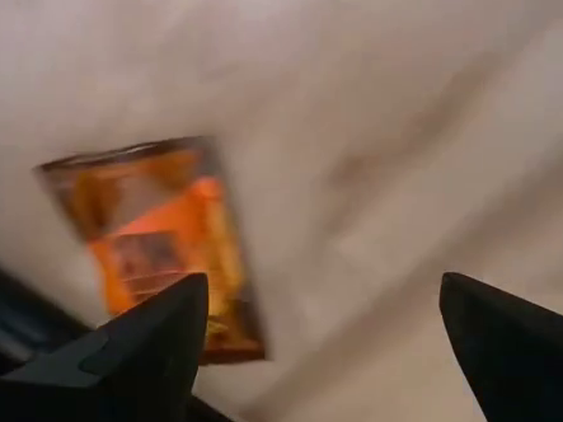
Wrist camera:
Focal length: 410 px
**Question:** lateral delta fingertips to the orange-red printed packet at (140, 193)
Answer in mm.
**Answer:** That's 72 mm to the left.

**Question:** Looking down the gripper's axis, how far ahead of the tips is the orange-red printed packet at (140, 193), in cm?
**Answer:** Close to 7.3 cm.

